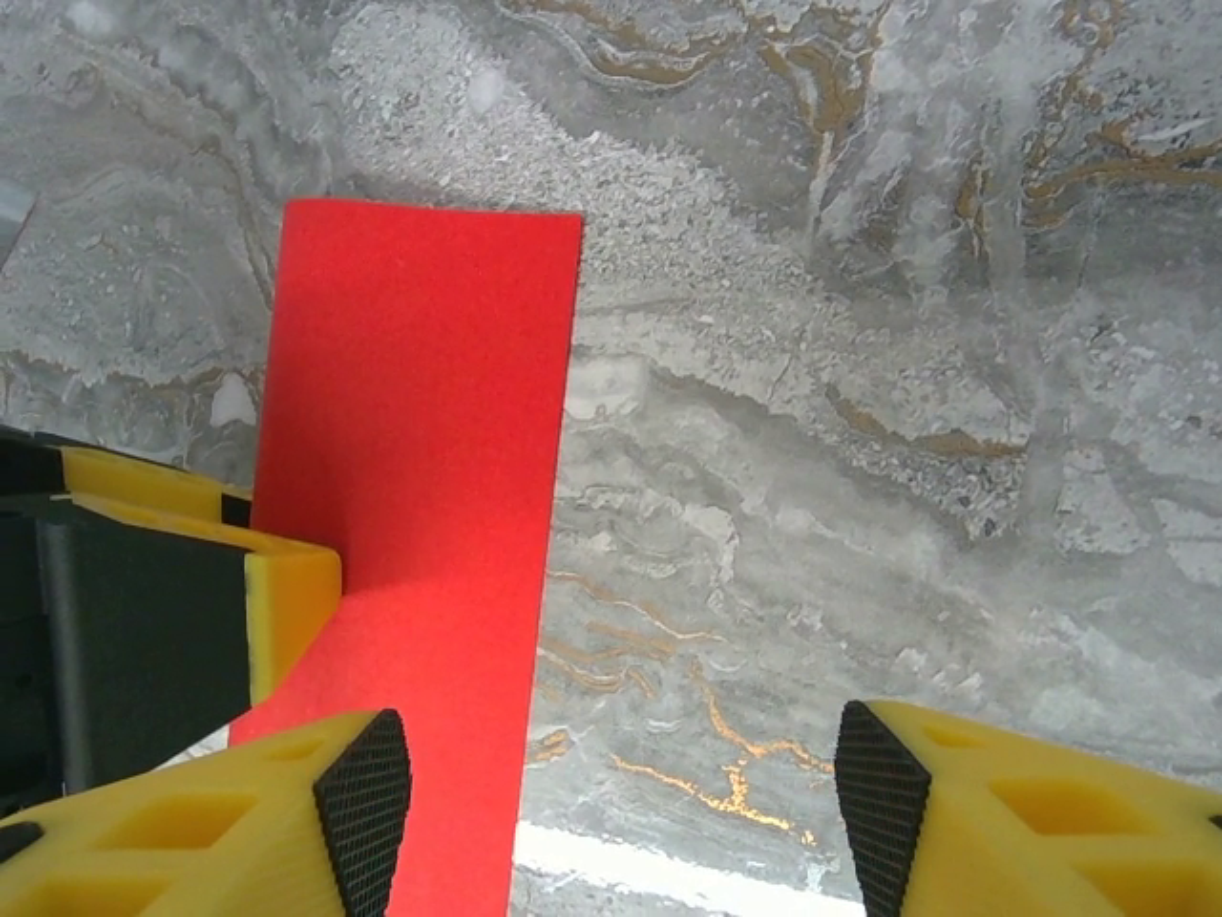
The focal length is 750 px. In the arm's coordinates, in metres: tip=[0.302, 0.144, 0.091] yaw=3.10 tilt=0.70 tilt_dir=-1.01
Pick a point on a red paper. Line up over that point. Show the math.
Red paper: at (422, 323)
Going straight down, the gripper lands at: (775, 655)
Offset right in the picture ≈ -0.090 m
Offset up in the picture ≈ 0.085 m
Picture right, in the arm's axes = (cos(yaw), sin(yaw)) = (cos(3.10), sin(3.10)) = (-0.999, 0.042)
Picture up, in the arm's axes = (-sin(yaw), cos(yaw)) = (-0.042, -0.999)
Move = offset right * picture right + offset up * picture up = -0.090 * (-0.999, 0.042) + 0.085 * (-0.042, -0.999) = (0.086, -0.089) m
Target = tip + move = (0.302, 0.144) + (0.086, -0.089) = (0.388, 0.055) m
Distance to move = sqrt(0.086^2 + (-0.089)^2) = 0.124 m
Lined up already (within 0.02 m)? 0.124 >= 0.02, so no
